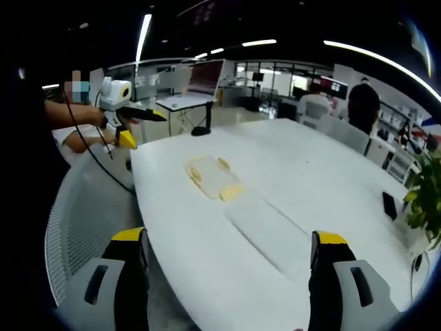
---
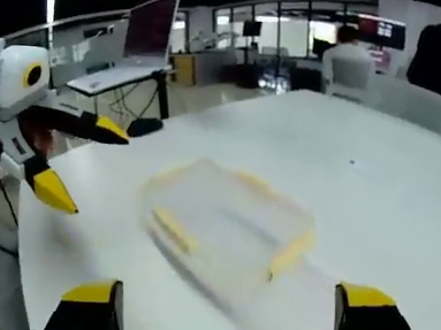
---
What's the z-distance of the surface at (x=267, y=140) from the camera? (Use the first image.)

26.6 inches.

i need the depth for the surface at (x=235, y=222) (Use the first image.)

11.6 inches.

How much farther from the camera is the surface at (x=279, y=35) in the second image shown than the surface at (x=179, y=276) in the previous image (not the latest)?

189.1 inches.

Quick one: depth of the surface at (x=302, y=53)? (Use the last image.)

193.0 inches.

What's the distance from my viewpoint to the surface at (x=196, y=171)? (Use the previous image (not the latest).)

15.0 inches.

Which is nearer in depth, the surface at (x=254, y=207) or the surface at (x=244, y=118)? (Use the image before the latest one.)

The surface at (x=254, y=207).

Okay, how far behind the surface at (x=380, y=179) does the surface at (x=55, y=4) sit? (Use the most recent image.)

129.8 inches.

